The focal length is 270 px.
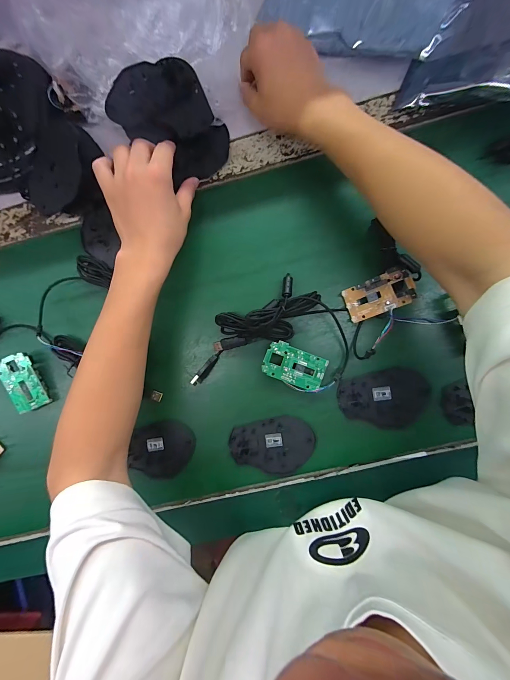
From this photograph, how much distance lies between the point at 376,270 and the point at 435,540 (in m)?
0.275

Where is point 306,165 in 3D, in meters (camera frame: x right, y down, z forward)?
(0.068, -0.232, 0.360)

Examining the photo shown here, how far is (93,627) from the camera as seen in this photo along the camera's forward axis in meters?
0.190

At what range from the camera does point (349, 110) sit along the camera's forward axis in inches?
10.56

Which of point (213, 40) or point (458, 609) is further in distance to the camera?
point (213, 40)

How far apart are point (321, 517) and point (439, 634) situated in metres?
0.149

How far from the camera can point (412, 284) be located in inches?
12.60

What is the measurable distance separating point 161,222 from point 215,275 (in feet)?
0.301

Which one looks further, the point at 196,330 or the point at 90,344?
the point at 196,330

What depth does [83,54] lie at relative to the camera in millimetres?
342

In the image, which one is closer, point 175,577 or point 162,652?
point 162,652

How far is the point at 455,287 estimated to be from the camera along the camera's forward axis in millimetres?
240

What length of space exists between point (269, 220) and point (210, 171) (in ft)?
0.360

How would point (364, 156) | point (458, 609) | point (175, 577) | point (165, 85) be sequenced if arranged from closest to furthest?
point (458, 609) < point (175, 577) < point (364, 156) < point (165, 85)

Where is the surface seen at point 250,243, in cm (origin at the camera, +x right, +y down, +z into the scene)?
(-0.5, -12.4, 35.1)

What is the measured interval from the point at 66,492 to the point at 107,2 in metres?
0.562

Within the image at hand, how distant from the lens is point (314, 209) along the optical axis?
1.173 feet

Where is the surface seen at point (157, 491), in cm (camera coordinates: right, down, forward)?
(-13.5, 21.0, 37.6)

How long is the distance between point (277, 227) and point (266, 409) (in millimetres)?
240

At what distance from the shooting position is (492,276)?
20.9 cm

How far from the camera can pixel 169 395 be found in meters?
0.370

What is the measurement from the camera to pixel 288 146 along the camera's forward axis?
362mm

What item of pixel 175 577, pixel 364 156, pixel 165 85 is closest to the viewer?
pixel 175 577
